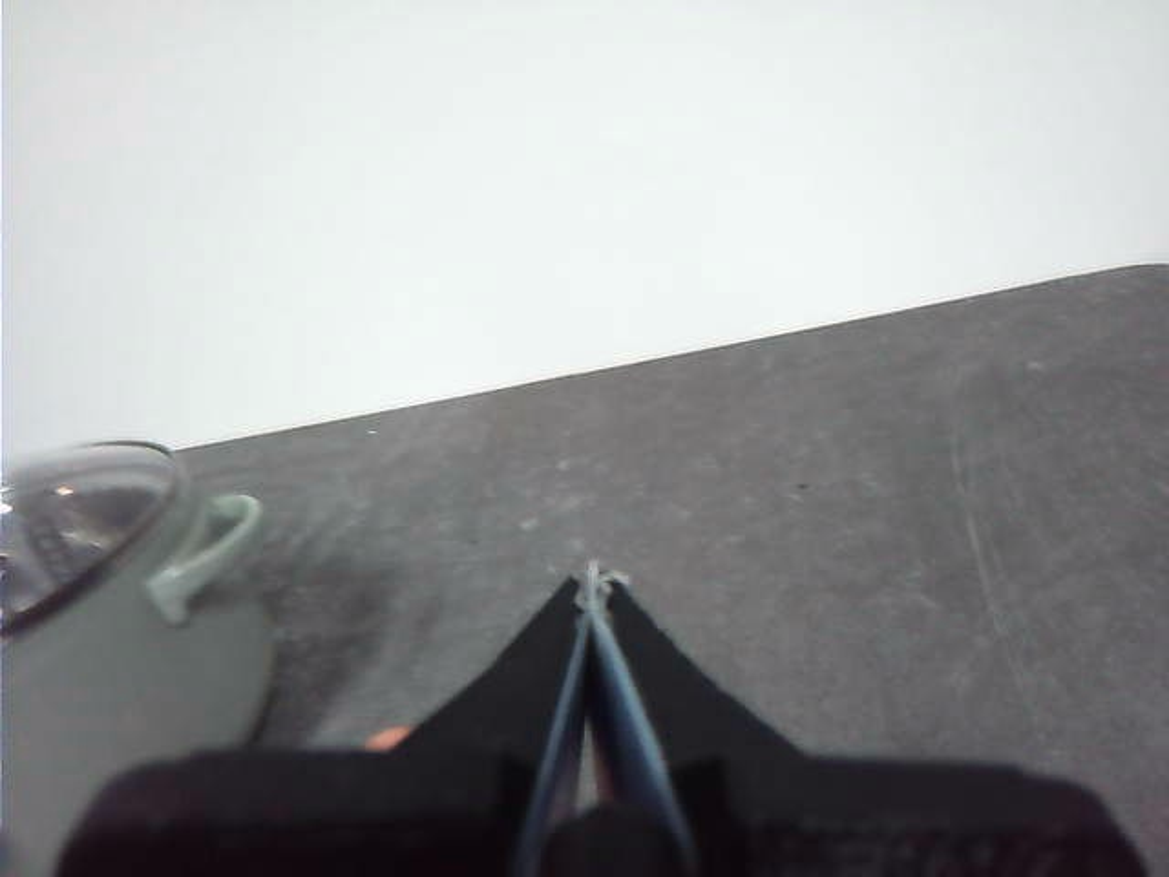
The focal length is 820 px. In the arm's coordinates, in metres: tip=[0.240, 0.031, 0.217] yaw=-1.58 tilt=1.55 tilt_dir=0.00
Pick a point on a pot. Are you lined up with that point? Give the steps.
Pot: at (112, 603)
Spot straight below the gripper: below the picture
Error right in the picture ≈ -0.216 m
Error up in the picture ≈ 0.170 m
Picture right, in the arm's axes = (cos(yaw), sin(yaw)) = (cos(-1.58), sin(-1.58)) = (-0.009, -1.000)
Picture up, in the arm's axes = (-sin(yaw), cos(yaw)) = (1.000, -0.009)
Move = error right * picture right + error up * picture up = -0.216 * (-0.009, -1.000) + 0.170 * (1.000, -0.009) = (0.172, 0.214) m
Goal = tip + move = (0.240, 0.031) + (0.172, 0.214) = (0.412, 0.245) m
Length of the move = sqrt(0.172^2 + 0.214^2) = 0.275 m
Lined up (within 0.02 m)? 0.275 >= 0.02, so no
